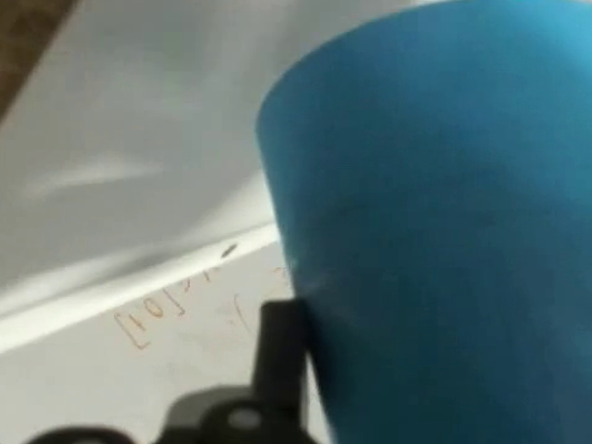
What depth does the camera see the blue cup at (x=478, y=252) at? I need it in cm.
13.4 centimeters

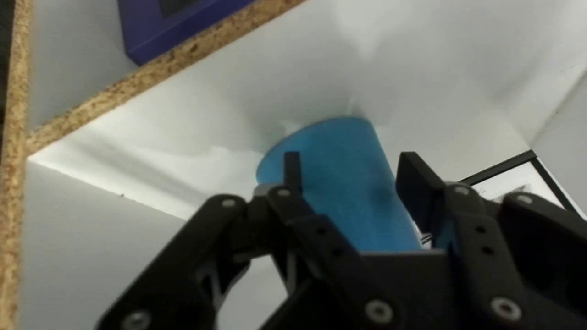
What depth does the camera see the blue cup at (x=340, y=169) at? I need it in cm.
17.1 centimeters

